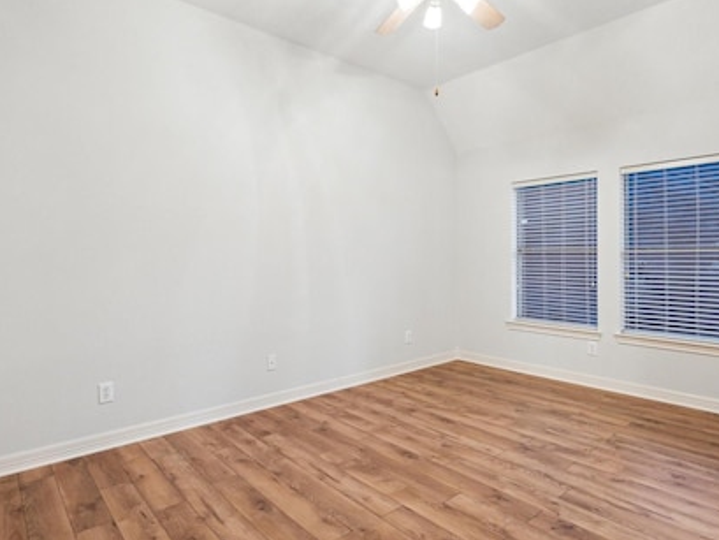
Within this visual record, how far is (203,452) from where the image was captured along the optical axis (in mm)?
2742

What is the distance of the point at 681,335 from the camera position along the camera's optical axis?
148 inches

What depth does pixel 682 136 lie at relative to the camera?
3639 millimetres

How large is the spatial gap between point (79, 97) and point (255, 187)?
1.28 metres

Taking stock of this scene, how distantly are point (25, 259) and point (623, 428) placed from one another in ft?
13.0

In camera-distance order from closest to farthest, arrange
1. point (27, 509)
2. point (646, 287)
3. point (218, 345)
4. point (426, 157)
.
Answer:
point (27, 509) < point (218, 345) < point (646, 287) < point (426, 157)

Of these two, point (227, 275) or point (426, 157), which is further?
point (426, 157)

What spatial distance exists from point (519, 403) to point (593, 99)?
2722mm

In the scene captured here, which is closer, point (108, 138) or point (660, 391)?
point (108, 138)

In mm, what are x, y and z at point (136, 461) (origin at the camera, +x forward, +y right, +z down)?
(2621, -1344, 1151)

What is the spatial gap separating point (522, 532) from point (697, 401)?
250 centimetres

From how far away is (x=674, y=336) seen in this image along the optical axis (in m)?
3.77

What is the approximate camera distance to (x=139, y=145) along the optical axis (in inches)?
115

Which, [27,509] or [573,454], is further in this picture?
[573,454]

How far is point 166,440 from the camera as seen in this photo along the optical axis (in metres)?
2.91

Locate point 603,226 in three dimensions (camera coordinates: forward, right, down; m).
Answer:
(4.14, 2.23, -0.40)

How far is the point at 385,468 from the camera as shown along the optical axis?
2.54 metres

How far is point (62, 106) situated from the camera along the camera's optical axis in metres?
2.62

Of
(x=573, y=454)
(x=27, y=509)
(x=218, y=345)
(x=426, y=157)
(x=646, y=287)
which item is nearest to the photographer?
(x=27, y=509)

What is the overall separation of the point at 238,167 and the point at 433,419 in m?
2.41

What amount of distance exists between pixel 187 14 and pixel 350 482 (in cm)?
326

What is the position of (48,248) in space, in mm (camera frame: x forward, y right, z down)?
(2568, -1840, -123)

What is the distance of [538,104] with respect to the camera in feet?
14.1
